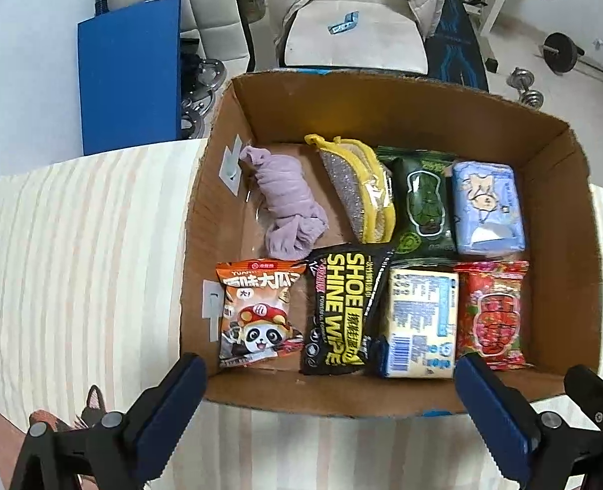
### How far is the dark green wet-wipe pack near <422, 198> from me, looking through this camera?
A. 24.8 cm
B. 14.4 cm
A

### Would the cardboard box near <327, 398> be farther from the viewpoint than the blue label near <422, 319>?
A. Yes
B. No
B

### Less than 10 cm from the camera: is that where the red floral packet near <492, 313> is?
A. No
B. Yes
A

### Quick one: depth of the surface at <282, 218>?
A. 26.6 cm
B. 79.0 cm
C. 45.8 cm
A

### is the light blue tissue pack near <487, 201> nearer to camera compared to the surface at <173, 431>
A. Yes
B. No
B

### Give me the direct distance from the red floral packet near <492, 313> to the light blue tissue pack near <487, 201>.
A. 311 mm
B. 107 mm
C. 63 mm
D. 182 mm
B

